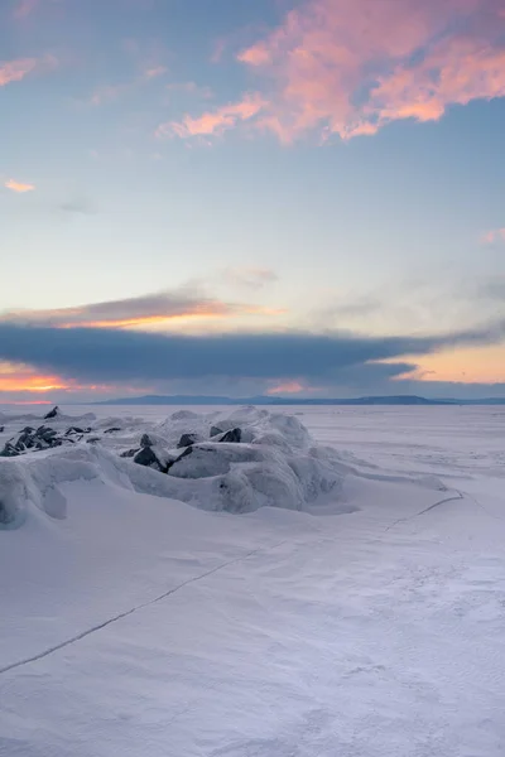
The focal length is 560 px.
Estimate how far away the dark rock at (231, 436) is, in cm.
960.2
